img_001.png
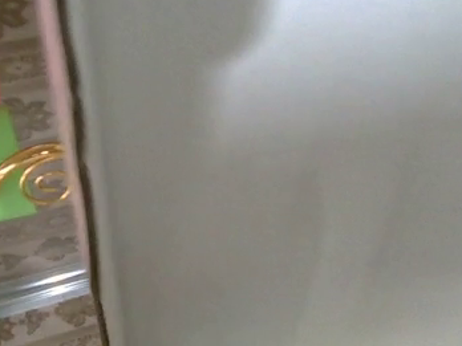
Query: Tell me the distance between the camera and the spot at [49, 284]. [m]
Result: 0.808 meters
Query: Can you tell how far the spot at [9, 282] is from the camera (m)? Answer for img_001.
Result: 0.786 meters
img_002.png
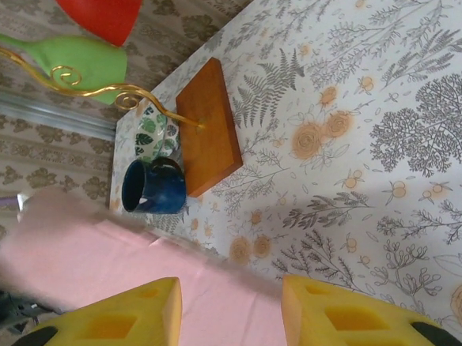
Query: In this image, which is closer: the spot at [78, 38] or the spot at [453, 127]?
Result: the spot at [453, 127]
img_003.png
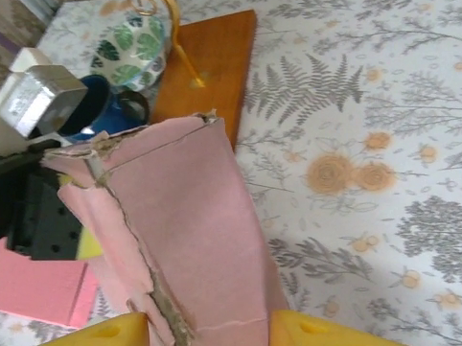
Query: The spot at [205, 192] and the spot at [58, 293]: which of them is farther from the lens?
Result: the spot at [58, 293]
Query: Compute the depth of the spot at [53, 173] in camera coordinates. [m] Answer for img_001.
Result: 0.345 meters
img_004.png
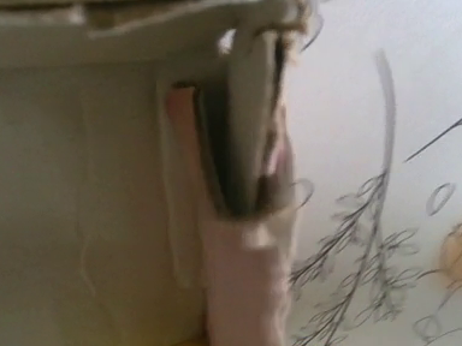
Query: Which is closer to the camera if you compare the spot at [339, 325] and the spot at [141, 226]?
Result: the spot at [141, 226]
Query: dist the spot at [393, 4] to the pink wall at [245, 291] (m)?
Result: 0.045 meters
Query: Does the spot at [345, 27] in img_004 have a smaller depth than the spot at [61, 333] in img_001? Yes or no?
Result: yes
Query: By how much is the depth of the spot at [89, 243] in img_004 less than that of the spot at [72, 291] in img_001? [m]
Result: 0.746 meters
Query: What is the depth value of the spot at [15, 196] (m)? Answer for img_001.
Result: 0.346 meters
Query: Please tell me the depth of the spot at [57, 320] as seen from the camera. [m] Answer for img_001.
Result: 0.799 meters
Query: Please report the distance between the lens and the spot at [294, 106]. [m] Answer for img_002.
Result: 0.391 meters
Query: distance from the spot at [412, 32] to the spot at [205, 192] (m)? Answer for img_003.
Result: 0.414 meters
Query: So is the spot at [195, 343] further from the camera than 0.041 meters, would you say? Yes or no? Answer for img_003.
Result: yes
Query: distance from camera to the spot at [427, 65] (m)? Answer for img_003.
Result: 0.394 meters
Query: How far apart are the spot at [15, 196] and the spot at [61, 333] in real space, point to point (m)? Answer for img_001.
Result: 0.515 meters
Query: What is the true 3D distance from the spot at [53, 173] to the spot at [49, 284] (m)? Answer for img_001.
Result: 0.526 meters
